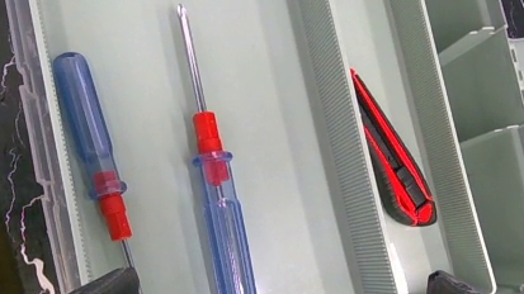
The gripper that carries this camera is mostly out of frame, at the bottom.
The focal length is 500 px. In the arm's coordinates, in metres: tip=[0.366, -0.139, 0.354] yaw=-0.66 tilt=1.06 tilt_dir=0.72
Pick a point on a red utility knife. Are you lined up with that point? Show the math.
Red utility knife: at (406, 198)
Where the gripper would land if lowered vertically: (198, 287)
Offset right in the image ≈ 0.170 m
Offset up in the image ≈ 0.075 m
Image right, in the arm's axes = (cos(yaw), sin(yaw)) = (cos(-0.66), sin(-0.66)) = (0.790, -0.613)
Image up, in the arm's axes = (-sin(yaw), cos(yaw)) = (0.613, 0.790)
Move = offset right × image right + offset up × image up = 0.170 × (0.790, -0.613) + 0.075 × (0.613, 0.790) = (0.180, -0.045) m
Target = tip + move = (0.366, -0.139) + (0.180, -0.045) = (0.546, -0.184) m
Length of the move = √(0.180² + (-0.045)²) = 0.186 m
Lined up (within 0.02 m)? 0.186 ≥ 0.02, so no
